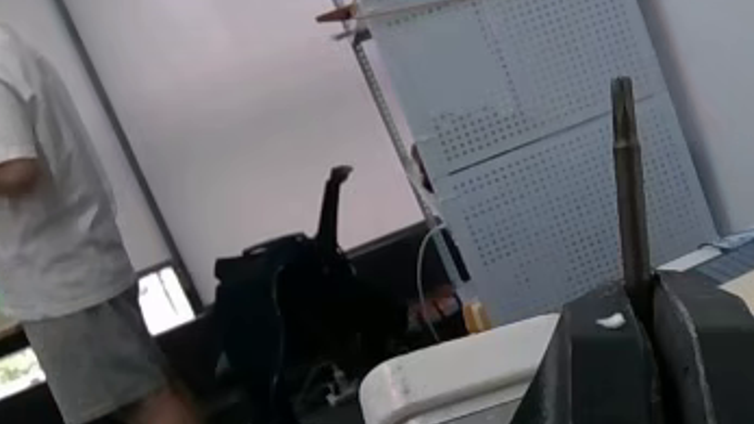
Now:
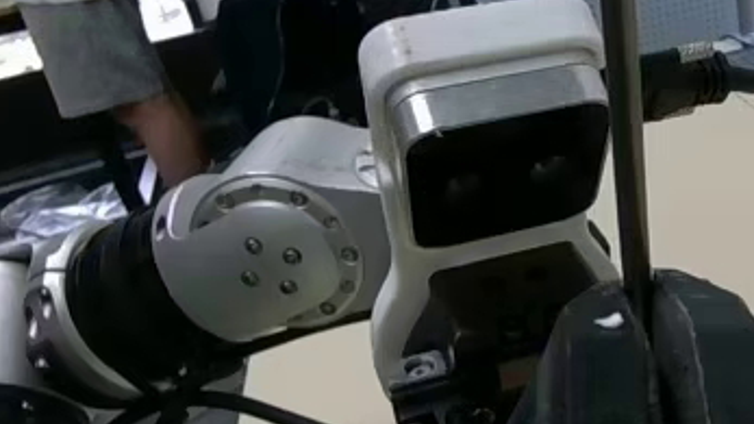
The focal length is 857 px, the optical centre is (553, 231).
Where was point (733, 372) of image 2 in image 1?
on the gripper
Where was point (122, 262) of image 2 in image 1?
out of view
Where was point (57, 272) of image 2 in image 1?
out of view
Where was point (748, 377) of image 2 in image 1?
on the gripper
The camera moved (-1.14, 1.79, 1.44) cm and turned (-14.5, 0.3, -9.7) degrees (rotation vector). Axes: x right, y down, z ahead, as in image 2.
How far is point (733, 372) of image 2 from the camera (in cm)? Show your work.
Match in image 1: it moves with the camera, so can't triangulate
Depth by eye ≈ 7.2 cm
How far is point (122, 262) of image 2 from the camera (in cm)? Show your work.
Match in image 1: out of view, so can't triangulate
Depth by eye ≈ 27.2 cm
